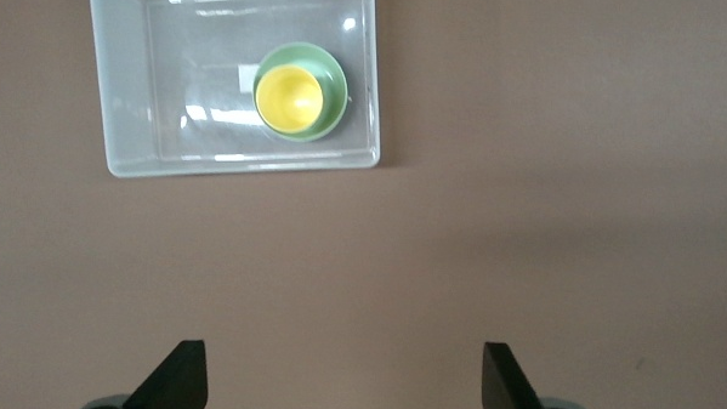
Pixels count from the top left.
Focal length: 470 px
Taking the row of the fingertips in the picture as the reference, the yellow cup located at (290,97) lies above it.
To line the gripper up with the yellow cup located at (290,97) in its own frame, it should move 8.9 centimeters left and 14.0 centimeters up.
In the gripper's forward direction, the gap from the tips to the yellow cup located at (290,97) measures 40.4 centimeters.
